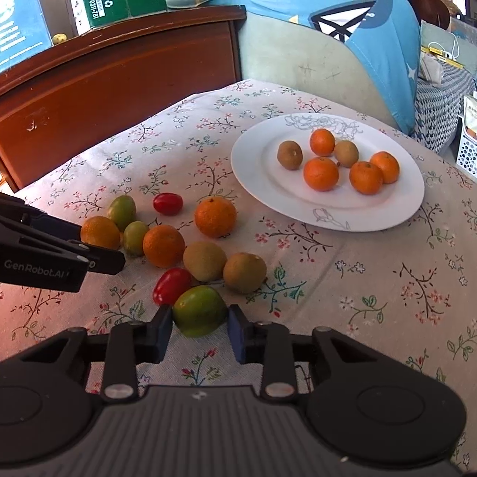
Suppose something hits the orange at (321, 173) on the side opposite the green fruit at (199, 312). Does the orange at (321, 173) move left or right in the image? Left.
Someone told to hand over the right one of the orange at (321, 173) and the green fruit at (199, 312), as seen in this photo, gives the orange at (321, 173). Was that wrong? No.
